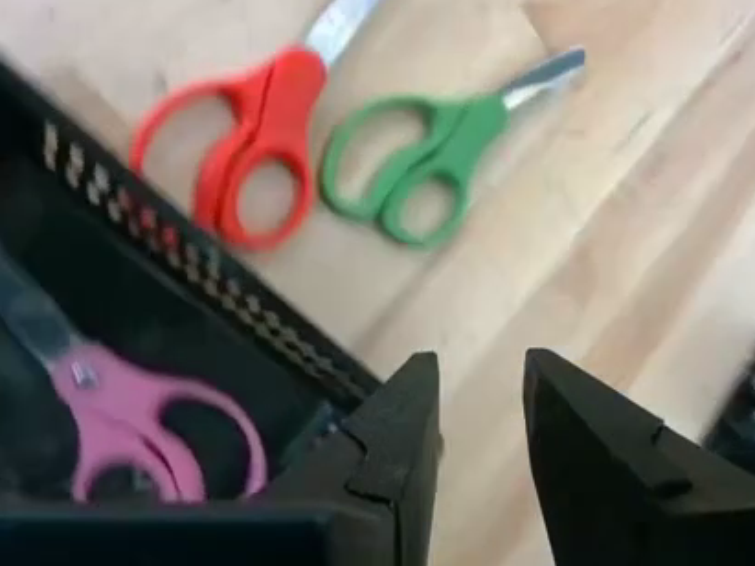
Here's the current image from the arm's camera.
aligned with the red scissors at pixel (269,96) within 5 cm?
no
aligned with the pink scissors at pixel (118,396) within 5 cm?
no
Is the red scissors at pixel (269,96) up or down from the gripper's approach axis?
up
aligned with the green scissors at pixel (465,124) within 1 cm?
no
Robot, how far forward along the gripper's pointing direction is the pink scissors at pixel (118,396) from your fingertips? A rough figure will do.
roughly 6 cm
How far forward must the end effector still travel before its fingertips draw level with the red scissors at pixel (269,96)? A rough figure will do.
roughly 10 cm
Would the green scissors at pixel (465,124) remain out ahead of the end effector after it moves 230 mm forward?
no
